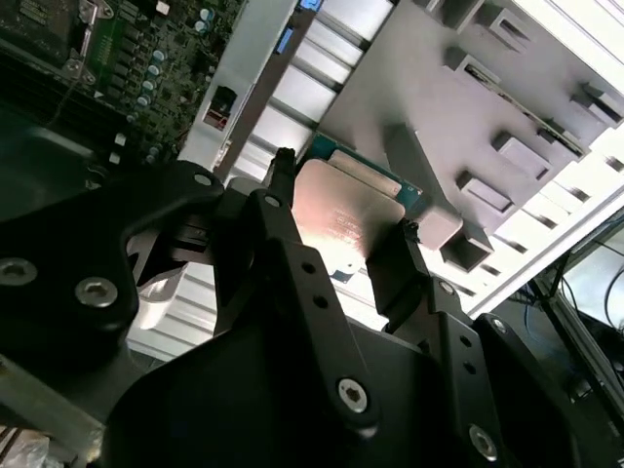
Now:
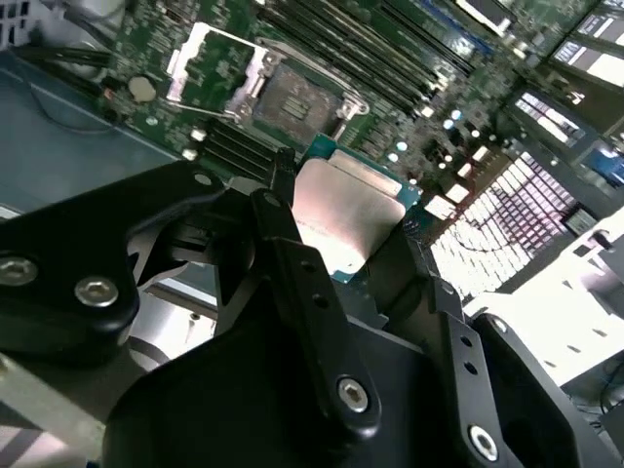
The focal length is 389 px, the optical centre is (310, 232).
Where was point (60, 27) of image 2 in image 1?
out of view
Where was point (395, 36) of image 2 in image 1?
out of view
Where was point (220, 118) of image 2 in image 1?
out of view
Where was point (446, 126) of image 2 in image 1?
[197, 29]
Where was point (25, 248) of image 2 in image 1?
on the gripper
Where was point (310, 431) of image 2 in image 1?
on the gripper
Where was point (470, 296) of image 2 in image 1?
hidden
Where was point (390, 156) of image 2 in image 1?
[149, 68]
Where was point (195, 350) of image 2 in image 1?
on the gripper
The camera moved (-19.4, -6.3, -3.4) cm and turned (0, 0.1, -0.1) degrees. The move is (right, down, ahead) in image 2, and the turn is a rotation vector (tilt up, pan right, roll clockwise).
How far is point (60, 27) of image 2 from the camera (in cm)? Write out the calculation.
Same point in image 1: out of view, so can't triangulate
Depth by eye ≈ 30.0 cm
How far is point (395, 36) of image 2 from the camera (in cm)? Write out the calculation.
Same point in image 1: out of view, so can't triangulate
Depth by eye ≈ 28.6 cm
